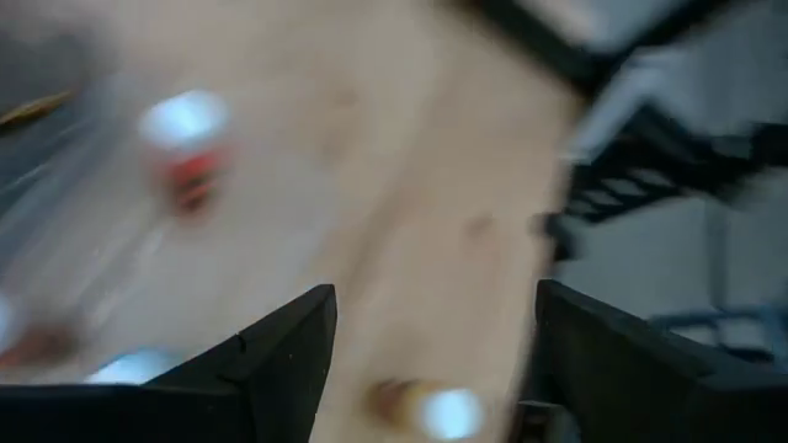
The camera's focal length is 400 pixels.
### Euclidean distance, fingertips → the yellow bottle at pixel (424,406)? Tell me briefly.
Looks like 15.9 centimetres.

